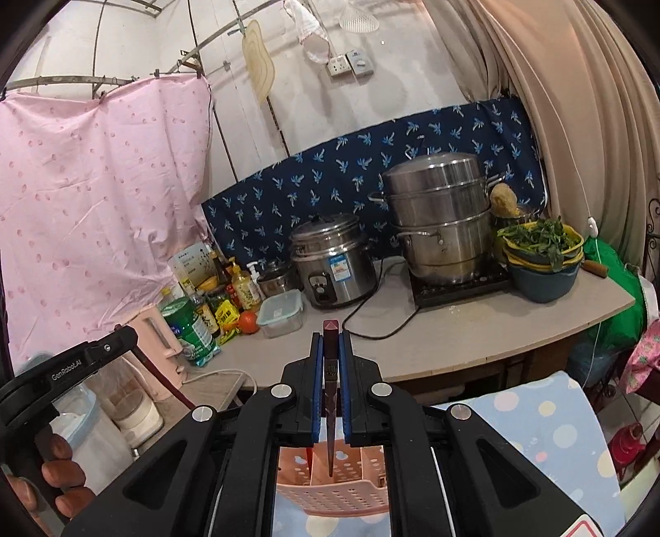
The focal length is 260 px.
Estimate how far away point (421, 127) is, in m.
0.766
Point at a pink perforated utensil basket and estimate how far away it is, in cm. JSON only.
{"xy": [356, 489], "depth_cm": 20.8}
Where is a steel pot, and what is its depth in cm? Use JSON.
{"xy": [452, 252], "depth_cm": 56.8}
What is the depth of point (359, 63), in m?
0.762
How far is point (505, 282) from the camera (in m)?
0.567
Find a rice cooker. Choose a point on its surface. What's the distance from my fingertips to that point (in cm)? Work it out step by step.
Where the fingertips would meet: pixel (333, 348), depth ≈ 12.9 cm
Rice cooker: pixel (331, 256), depth ≈ 73.4 cm
Ahead = object depth - fingertip depth = 73.4 - 12.9 = 60.5 cm
Right of the fingertips ≈ -0.3 cm
Down from the fingertips ≈ -9.8 cm
Straight-line distance = √(ahead² + right² + down²) = √(60.5² + (-0.3)² + (-9.8)²) = 61.3 cm
